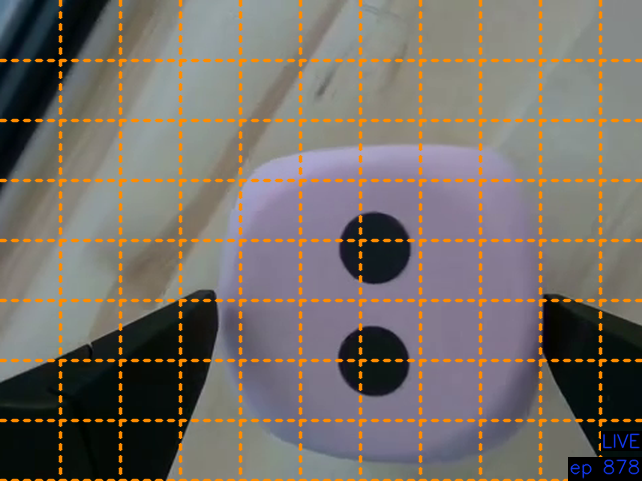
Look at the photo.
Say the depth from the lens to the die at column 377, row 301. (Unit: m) 0.097
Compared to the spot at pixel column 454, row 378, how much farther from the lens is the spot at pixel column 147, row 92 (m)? 0.099
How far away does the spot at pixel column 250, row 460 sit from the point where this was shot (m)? 0.190
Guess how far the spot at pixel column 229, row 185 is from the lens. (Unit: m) 0.189
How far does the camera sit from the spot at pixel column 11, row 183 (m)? 0.203
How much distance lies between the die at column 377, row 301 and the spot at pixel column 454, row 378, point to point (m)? 0.024
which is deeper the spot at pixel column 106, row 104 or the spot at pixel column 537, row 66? spot at pixel column 106, row 104
